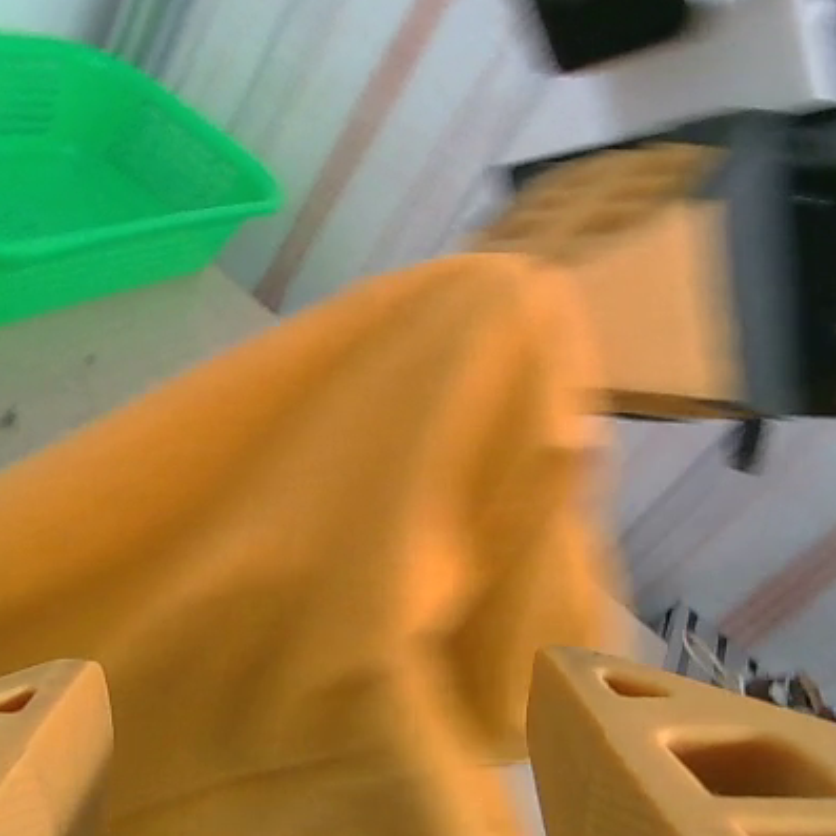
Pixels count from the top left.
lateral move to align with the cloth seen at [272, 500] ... left: 0.6 cm
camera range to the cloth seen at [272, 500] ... 12.7 cm
